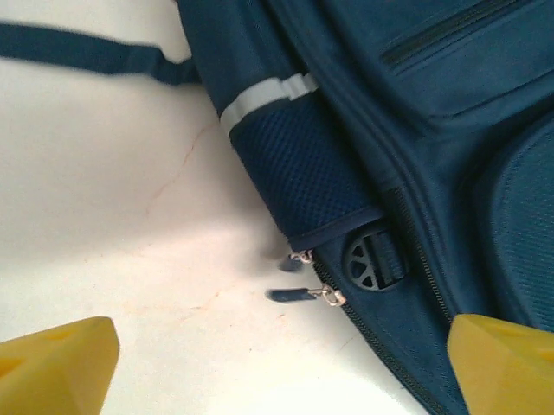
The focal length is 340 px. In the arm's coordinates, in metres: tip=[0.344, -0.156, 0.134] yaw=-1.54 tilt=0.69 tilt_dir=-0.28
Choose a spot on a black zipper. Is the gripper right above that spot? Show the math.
Black zipper: at (420, 42)
Spot straight below the gripper: (236, 303)
Offset right in the image ≈ 0.066 m
Offset up in the image ≈ 0.112 m
Image right, in the arm's axes = (cos(yaw), sin(yaw)) = (cos(-1.54), sin(-1.54)) = (0.031, -1.000)
Image up, in the arm's axes = (-sin(yaw), cos(yaw)) = (1.000, 0.031)
Move = offset right × image right + offset up × image up = 0.066 × (0.031, -1.000) + 0.112 × (1.000, 0.031) = (0.114, -0.063) m
Target = tip + move = (0.344, -0.156) + (0.114, -0.063) = (0.458, -0.219) m
Distance to move = √(0.114² + (-0.063)²) = 0.130 m
Lined up (within 0.02 m)? 0.130 ≥ 0.02, so no
